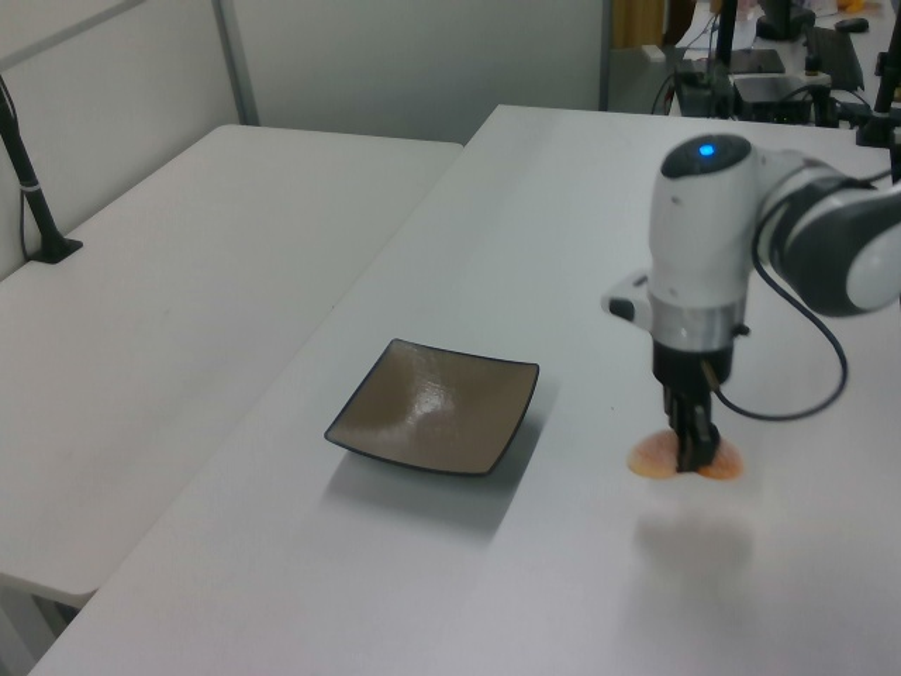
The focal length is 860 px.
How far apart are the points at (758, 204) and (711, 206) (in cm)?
6.2
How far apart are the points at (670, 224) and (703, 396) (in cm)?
18.7
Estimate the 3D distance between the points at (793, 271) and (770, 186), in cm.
8.0
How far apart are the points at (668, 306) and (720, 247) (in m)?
0.075
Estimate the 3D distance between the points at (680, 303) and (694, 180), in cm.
11.4
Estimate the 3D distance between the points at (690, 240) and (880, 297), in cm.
15.0
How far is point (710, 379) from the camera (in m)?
0.798
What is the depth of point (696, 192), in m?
0.685
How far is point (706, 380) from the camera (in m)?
0.798
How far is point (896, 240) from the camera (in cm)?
64.4
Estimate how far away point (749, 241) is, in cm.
72.2
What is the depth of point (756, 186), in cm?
70.5
